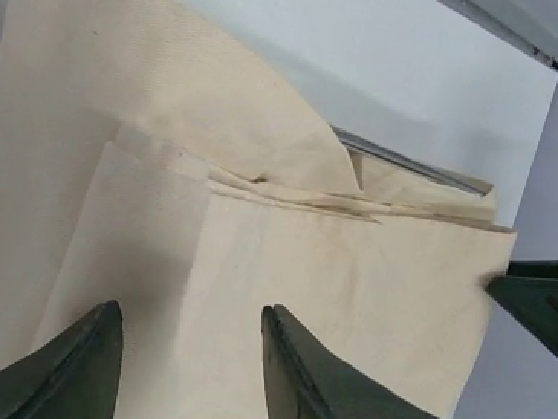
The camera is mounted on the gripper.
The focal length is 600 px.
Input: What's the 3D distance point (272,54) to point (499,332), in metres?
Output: roughly 0.653 m
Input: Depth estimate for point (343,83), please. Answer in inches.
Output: The depth is 14.8 in.
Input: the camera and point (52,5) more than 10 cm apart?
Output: yes
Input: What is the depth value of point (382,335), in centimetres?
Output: It's roughly 39.7 cm from the lens.
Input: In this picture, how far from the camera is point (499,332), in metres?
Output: Approximately 0.842 m.
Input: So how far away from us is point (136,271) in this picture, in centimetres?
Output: Looks like 16.6 cm.
